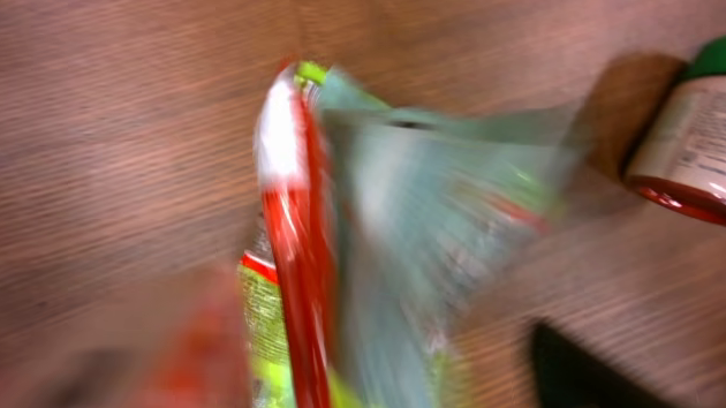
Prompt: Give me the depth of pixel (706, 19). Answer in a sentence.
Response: As far as I can tell, pixel (706, 19) is 21.9 centimetres from the camera.

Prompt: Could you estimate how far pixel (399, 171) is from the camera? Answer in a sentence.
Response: Pixel (399, 171) is at a depth of 19.4 centimetres.

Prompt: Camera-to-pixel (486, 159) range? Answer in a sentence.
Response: Pixel (486, 159) appears at a camera distance of 21.0 centimetres.

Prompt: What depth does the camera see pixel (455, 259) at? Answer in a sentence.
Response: From the viewpoint of this photo, pixel (455, 259) is 21.6 centimetres away.

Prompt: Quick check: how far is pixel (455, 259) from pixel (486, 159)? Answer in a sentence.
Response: Measured in 3D, the distance from pixel (455, 259) to pixel (486, 159) is 6.0 centimetres.

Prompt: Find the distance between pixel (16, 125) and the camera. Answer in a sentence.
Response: As far as I can tell, pixel (16, 125) is 16.0 centimetres from the camera.

